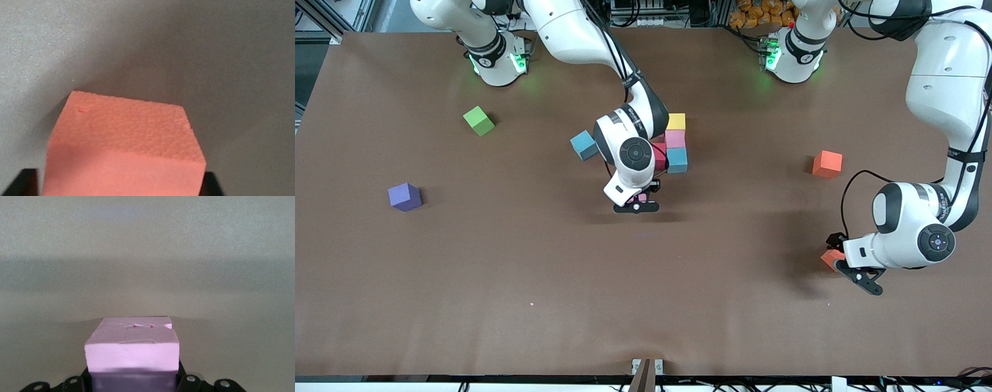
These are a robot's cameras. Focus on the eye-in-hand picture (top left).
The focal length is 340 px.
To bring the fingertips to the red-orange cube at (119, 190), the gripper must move 0.3 cm right, 1.8 cm up and 3.4 cm back.
